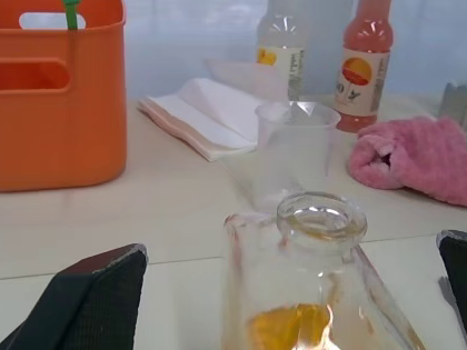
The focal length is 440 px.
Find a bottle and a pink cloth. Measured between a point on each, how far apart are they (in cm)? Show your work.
Bottle: at (369, 33), depth ~ 52.3 cm
Pink cloth: at (424, 156), depth ~ 45.2 cm
Gap across the image ~ 15.9 cm
Depth gap = 52.3 - 45.2 = 7.1 cm
Total distance = sqrt(gap across the image**2 + depth gap**2) = sqrt(15.9**2 + 7.1**2) = 17.4 cm
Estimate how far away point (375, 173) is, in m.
0.456
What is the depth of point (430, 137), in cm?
46.6
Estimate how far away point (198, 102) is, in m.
0.579
